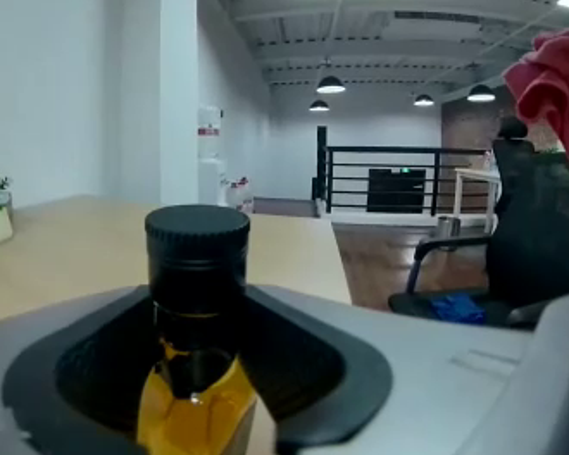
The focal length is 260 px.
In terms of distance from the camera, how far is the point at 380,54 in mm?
4092

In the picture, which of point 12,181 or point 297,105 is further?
point 297,105

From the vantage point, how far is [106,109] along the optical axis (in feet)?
3.065

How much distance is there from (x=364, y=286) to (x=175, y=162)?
160.0 centimetres

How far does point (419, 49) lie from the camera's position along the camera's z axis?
3.991 meters

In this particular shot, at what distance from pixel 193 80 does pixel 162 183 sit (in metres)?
0.734

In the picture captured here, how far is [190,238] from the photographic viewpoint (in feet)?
0.273

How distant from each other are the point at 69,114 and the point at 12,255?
71.8 cm

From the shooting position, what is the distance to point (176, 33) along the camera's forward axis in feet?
3.538

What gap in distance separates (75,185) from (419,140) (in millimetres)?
5724

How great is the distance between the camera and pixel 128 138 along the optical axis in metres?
1.088

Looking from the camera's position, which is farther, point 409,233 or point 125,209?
point 409,233

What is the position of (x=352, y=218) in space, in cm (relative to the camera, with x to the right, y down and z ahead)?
(86.2, -10.5, 351.5)

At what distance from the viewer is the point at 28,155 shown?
1.893 ft

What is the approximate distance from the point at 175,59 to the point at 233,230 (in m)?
1.459

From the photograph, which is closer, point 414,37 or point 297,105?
point 414,37

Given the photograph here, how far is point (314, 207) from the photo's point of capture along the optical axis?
13.949ft

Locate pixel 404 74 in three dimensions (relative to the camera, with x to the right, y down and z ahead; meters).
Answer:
(2.561, -2.770, 4.717)

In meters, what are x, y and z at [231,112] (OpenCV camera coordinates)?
(-0.601, -1.425, 3.024)

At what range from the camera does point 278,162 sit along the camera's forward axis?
4.882m

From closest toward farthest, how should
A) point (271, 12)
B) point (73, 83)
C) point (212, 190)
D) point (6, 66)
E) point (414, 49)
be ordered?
point (6, 66)
point (73, 83)
point (212, 190)
point (271, 12)
point (414, 49)

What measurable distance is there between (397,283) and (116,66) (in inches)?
94.00

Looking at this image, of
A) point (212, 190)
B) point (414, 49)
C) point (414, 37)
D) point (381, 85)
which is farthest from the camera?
point (381, 85)
